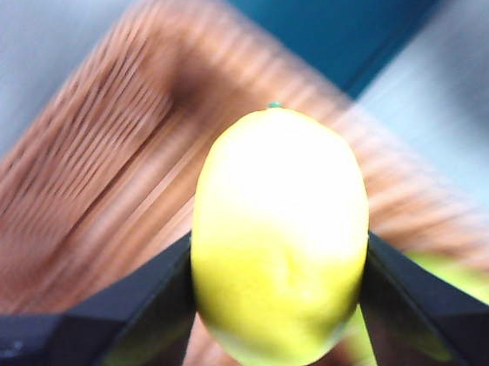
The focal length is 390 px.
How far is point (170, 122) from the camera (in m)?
0.27
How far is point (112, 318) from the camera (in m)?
0.08
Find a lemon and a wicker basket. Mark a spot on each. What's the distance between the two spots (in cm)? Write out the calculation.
Lemon: at (280, 224), depth ≈ 9.6 cm
Wicker basket: at (94, 187), depth ≈ 25.4 cm
Difference across the image ≈ 11.8 cm
Depth difference = 25.4 - 9.6 = 15.8 cm
Distance = √(difference across the image² + depth difference²) = √(11.8² + 15.8²) = 19.7 cm
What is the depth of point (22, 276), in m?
0.23
